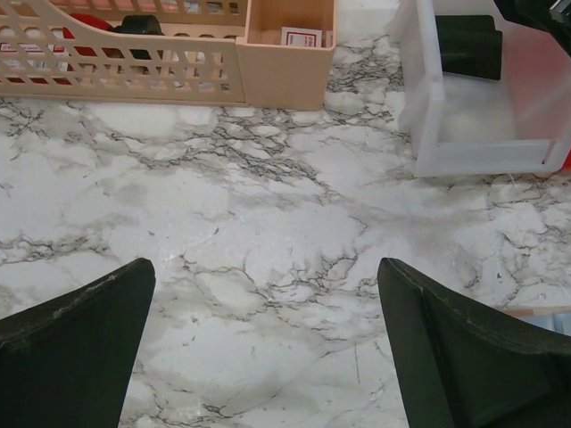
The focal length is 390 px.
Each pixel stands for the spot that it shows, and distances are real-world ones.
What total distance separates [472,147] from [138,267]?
26.5 cm

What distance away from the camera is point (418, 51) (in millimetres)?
298

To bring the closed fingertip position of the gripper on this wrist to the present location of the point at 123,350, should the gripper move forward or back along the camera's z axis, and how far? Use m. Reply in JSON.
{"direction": "back", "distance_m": 0.030}

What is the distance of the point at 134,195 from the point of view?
335mm

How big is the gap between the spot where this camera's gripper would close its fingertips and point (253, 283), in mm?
176

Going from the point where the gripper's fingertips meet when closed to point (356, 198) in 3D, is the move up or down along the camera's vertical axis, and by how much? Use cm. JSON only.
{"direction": "up", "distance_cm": 3.4}

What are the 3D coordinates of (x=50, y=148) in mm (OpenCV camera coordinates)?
(-210, -59, 344)

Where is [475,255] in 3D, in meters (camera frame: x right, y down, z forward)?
(0.161, 0.035, 0.326)

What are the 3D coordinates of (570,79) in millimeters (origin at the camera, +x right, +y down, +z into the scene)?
(212, -100, 284)

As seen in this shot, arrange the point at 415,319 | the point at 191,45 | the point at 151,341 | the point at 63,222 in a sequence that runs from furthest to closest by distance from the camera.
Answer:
the point at 63,222
the point at 151,341
the point at 191,45
the point at 415,319

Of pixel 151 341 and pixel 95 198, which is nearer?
pixel 151 341

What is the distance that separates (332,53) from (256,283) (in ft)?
0.611

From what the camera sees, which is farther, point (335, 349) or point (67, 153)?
point (67, 153)

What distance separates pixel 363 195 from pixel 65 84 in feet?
0.911

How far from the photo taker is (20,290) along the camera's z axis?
316 millimetres

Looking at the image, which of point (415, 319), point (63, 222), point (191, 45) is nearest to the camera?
point (415, 319)

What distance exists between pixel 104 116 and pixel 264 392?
0.277 meters

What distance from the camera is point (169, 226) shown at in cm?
32.9

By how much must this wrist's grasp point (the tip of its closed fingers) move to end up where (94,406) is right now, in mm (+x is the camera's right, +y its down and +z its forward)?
(-44, 30, -49)

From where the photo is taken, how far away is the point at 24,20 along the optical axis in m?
0.269

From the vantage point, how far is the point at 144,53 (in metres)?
0.309

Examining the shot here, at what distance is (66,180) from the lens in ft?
1.107

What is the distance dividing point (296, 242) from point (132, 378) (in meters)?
0.170

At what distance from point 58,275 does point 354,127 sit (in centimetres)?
28.5

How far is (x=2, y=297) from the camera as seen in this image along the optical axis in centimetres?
31.5

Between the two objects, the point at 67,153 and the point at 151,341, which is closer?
the point at 151,341

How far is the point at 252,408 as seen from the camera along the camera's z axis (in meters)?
0.298
